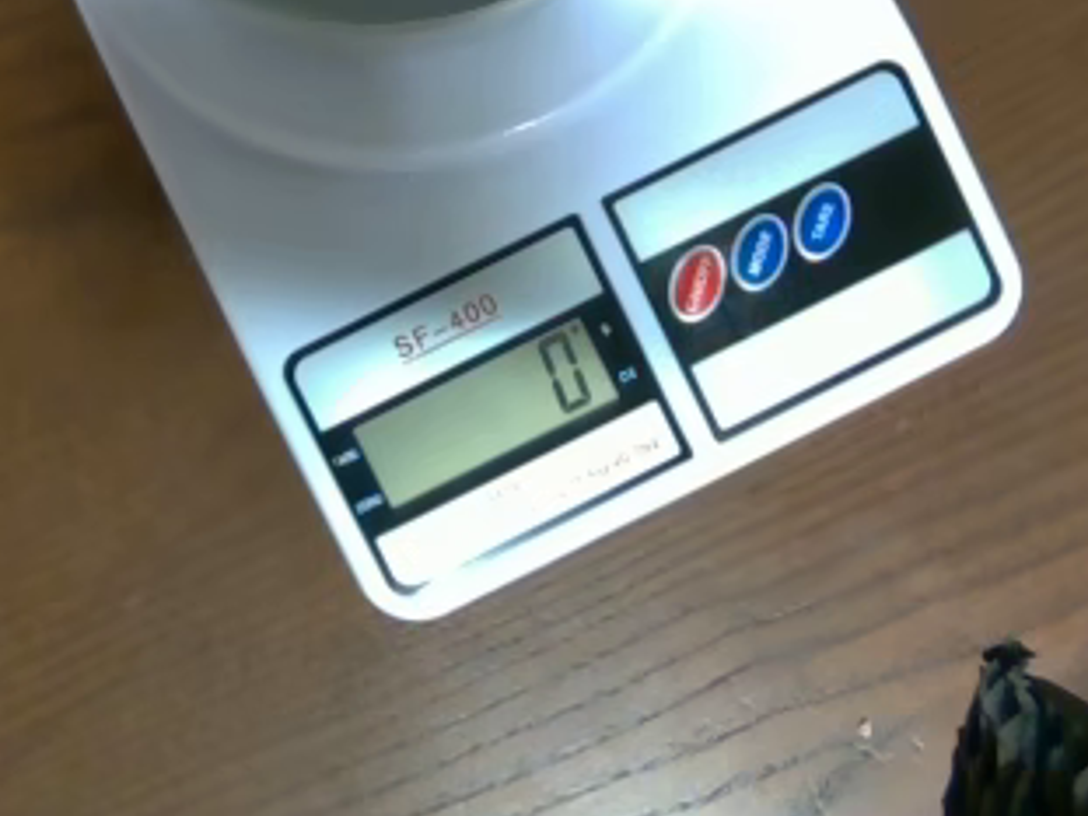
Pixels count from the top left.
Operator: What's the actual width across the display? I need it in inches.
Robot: 0.7 inches
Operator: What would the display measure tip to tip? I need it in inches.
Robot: 2.0 inches
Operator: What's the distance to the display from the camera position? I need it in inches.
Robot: 9.1 inches
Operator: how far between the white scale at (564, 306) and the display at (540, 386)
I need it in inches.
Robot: 0.7 inches
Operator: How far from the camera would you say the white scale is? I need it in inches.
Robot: 9.1 inches
